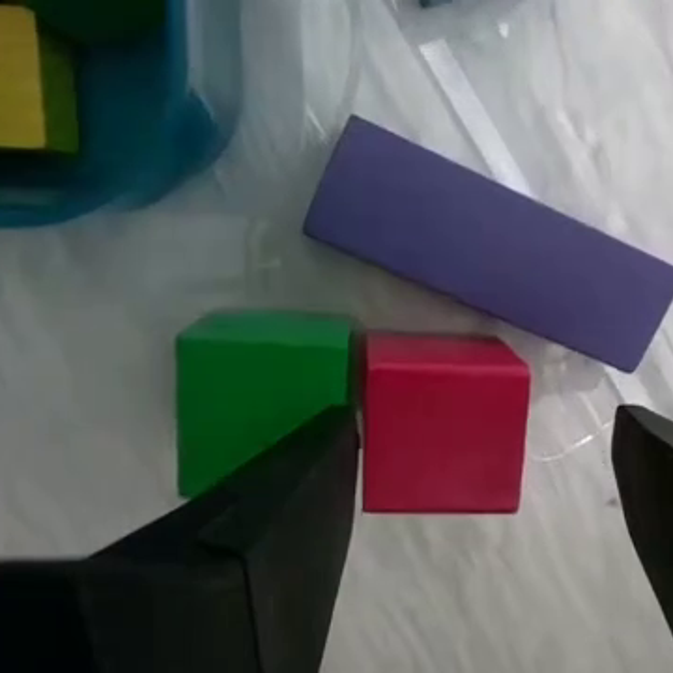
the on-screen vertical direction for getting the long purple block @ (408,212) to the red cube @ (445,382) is down
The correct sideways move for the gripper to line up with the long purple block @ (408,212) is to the left.
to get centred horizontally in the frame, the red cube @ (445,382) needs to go left.
